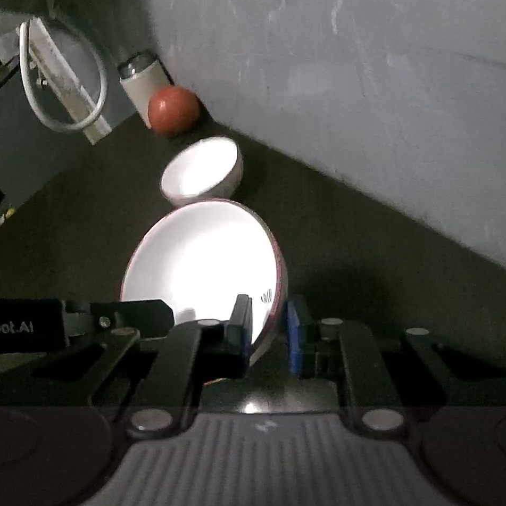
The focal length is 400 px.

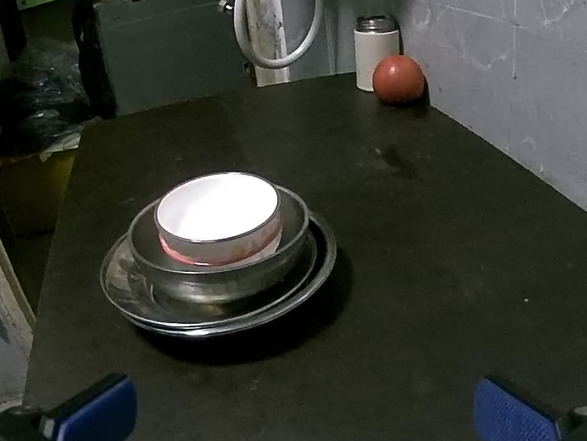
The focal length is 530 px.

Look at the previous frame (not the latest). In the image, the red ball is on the left.
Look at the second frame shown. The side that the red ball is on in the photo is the right.
